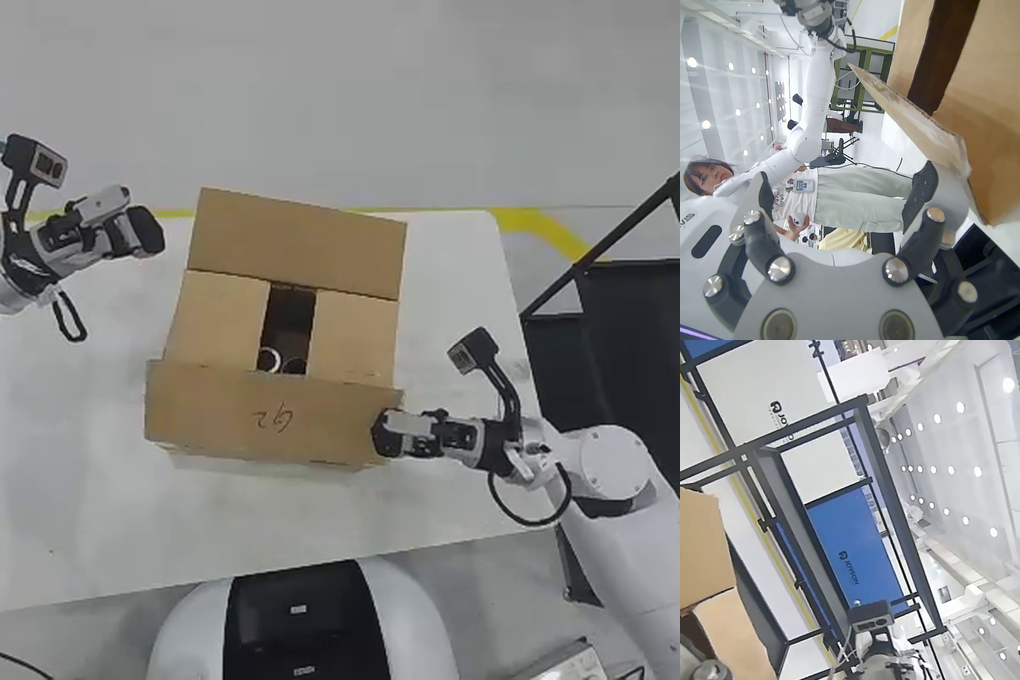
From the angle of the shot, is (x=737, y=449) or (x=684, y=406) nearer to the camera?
(x=737, y=449)

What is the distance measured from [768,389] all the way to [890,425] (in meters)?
6.163

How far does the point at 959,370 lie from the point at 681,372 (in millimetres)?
5256

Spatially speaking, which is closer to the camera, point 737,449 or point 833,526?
point 737,449

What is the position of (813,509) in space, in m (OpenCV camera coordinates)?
(-0.332, 0.004, 3.026)

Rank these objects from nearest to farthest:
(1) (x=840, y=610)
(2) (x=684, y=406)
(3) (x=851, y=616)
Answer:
(3) (x=851, y=616) → (1) (x=840, y=610) → (2) (x=684, y=406)

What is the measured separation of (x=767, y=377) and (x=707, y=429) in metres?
0.662

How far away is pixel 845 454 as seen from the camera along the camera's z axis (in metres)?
2.970

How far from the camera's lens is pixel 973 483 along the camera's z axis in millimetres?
7124

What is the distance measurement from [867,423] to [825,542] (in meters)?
2.173

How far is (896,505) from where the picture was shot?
0.996 m

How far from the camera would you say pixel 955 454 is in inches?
292.01

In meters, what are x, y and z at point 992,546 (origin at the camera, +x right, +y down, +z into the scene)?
(3.318, 0.798, 7.111)

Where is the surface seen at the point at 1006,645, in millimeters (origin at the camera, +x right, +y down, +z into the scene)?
(3221, 2702, 5754)

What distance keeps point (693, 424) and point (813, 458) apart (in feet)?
3.076

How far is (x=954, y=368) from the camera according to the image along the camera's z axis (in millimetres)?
6669

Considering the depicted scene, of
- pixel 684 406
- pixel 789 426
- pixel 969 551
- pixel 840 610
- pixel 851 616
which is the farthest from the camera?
pixel 969 551

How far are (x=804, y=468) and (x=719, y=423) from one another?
0.798m

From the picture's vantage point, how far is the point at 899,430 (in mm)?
8628

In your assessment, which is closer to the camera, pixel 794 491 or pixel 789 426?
pixel 789 426

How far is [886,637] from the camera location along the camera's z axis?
516 mm

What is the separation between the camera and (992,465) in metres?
6.369

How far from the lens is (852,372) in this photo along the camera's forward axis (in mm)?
6130
